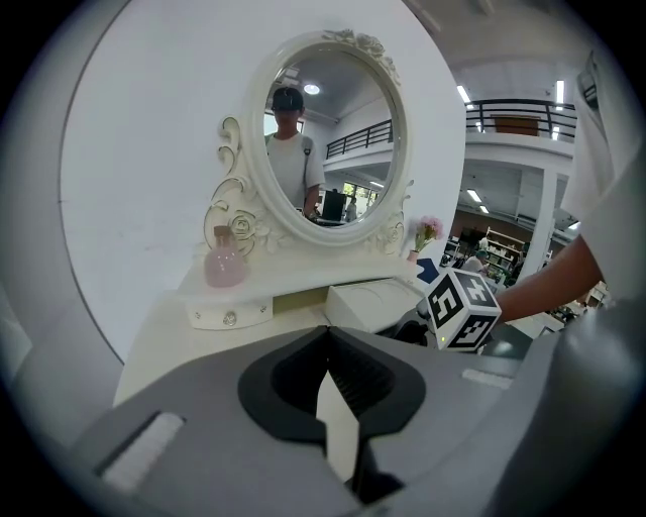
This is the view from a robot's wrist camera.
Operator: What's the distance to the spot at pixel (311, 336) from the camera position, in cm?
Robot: I'd say 8.9 centimetres.
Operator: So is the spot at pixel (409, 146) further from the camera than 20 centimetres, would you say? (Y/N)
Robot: Y
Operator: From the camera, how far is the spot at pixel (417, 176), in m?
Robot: About 0.540 metres from the camera.
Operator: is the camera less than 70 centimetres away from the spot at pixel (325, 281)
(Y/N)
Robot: Y
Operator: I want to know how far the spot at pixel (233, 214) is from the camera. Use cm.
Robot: Maybe 29.1 centimetres.
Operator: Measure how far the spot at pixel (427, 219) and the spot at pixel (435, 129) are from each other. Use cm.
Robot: Around 45.7 centimetres.
